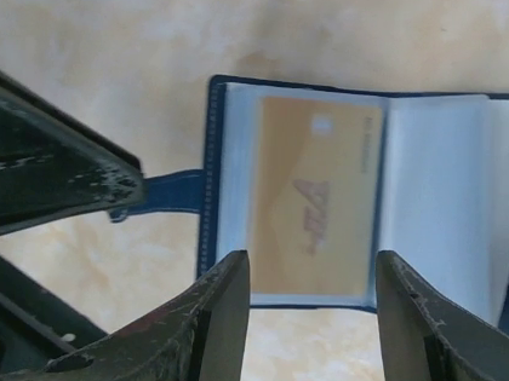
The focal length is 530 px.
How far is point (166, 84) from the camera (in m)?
0.283
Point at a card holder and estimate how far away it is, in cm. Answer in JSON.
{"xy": [188, 191], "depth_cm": 22.4}
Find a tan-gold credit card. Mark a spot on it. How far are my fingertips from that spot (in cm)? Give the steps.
Where the fingertips would meet: at (312, 261), depth: about 14.9 cm
Tan-gold credit card: at (316, 173), depth: about 22.7 cm
Forward = object depth - fingertip depth = 22.7 - 14.9 = 7.8 cm
Right of the fingertips: about 0.0 cm
Down from the fingertips: about -2.7 cm
Straight-line distance = sqrt(forward^2 + right^2 + down^2) = sqrt(7.8^2 + 0.0^2 + (-2.7)^2) = 8.3 cm
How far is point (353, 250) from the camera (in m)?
0.234
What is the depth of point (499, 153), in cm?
20.1
